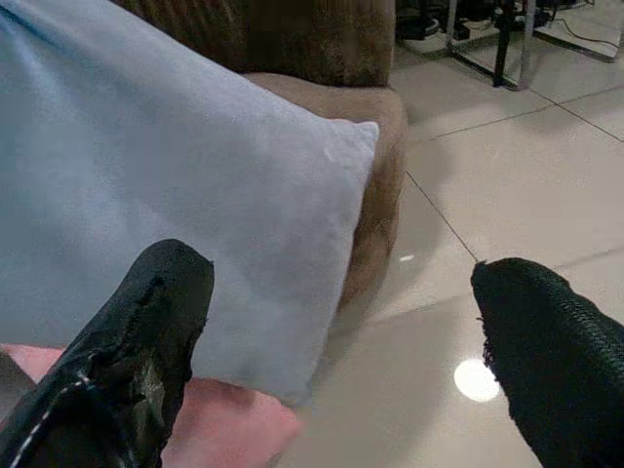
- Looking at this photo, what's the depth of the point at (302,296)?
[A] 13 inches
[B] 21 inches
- [A]
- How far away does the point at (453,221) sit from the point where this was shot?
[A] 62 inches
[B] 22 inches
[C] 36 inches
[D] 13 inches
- [C]
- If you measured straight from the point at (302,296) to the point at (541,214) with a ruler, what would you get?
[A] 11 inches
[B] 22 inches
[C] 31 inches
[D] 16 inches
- [C]
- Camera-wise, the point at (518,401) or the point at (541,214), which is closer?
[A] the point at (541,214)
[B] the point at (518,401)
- [B]
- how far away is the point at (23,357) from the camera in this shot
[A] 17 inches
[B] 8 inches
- [A]
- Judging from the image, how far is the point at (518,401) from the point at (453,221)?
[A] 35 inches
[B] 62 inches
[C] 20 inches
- [A]
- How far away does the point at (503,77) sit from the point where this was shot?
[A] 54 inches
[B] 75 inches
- [A]
